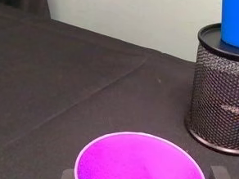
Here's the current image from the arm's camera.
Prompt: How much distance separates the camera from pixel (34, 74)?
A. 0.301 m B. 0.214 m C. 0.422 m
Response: C. 0.422 m

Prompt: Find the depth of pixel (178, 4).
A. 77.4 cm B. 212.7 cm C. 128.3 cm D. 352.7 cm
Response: A. 77.4 cm

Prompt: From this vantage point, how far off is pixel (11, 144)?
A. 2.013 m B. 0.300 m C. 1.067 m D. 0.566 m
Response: B. 0.300 m

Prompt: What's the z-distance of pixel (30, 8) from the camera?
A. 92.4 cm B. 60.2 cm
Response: A. 92.4 cm

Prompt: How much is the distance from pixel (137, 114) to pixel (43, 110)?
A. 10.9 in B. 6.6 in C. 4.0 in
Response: C. 4.0 in

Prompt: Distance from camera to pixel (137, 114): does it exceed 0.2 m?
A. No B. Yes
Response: B. Yes

